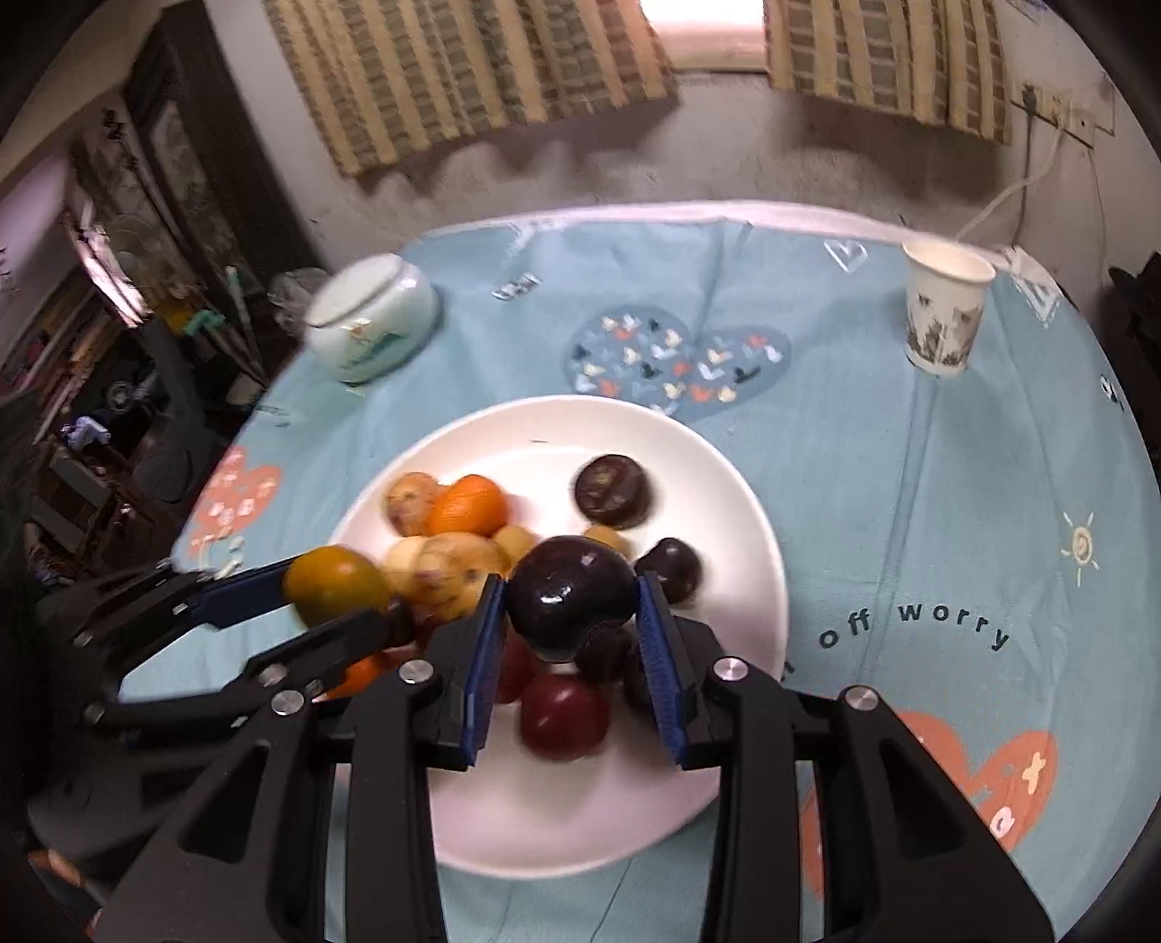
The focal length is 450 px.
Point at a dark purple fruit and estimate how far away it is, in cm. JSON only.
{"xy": [570, 584], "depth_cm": 11.0}
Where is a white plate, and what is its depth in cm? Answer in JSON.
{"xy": [517, 817], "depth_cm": 15.7}
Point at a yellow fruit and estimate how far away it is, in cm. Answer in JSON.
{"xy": [328, 584], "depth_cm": 13.6}
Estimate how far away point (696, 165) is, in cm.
74.2
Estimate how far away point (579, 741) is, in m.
0.15
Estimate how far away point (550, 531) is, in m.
0.24
